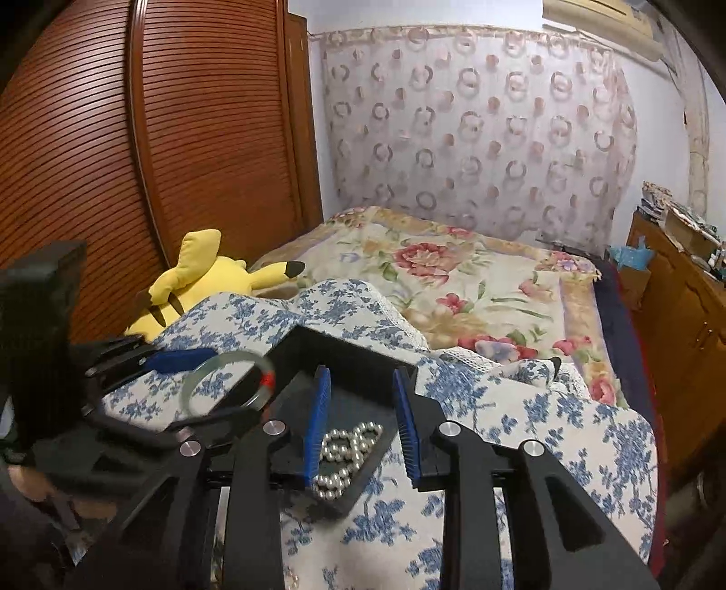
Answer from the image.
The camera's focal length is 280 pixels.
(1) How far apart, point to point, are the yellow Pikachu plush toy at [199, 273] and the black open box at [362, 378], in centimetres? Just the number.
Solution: 56.4
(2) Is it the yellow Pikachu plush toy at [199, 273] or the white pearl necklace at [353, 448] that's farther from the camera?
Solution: yellow Pikachu plush toy
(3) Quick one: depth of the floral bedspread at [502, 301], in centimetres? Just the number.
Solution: 83.1
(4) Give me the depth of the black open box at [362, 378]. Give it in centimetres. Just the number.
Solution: 25.5
